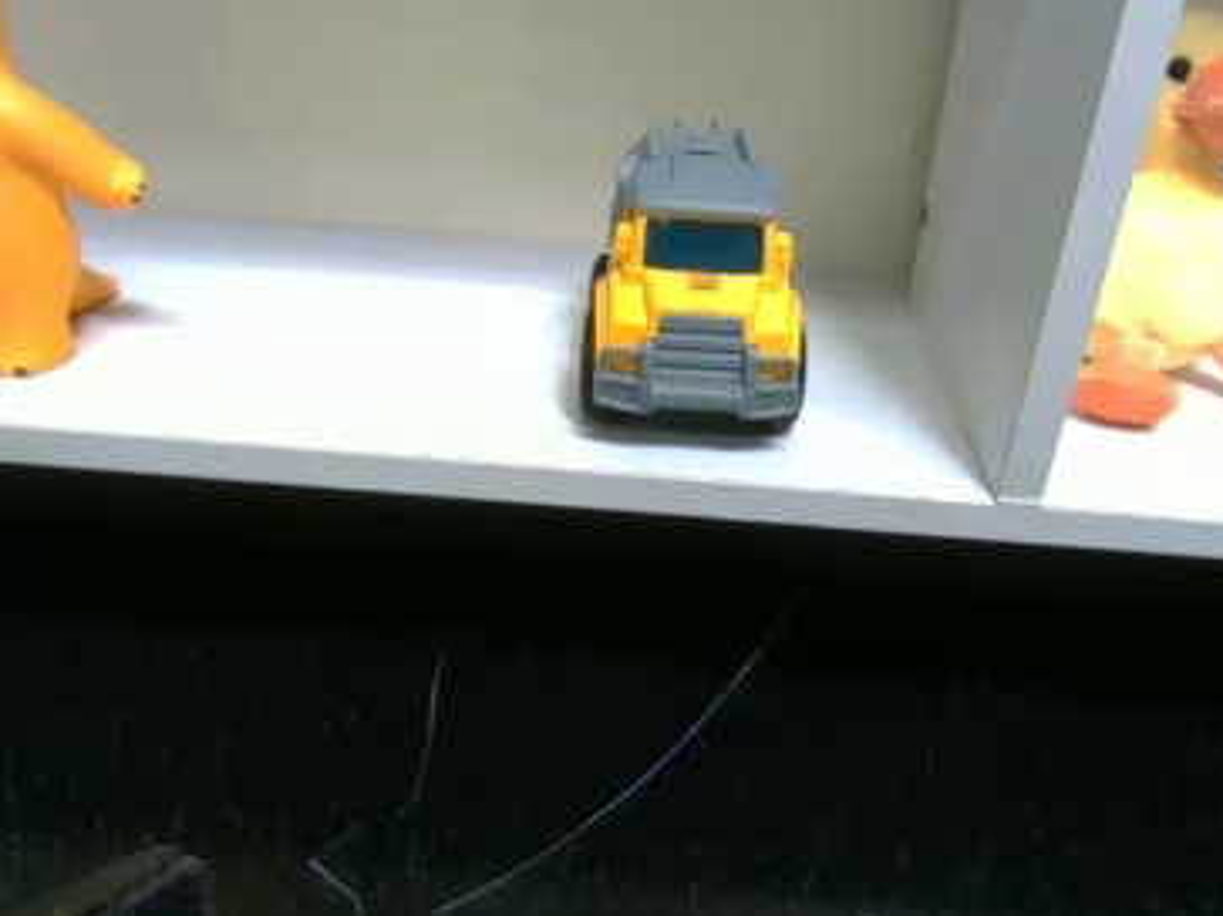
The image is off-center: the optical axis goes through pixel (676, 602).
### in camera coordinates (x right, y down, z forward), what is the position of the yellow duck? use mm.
[160, -105, 342]

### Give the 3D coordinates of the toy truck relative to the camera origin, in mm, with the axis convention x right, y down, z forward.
[5, -75, 281]

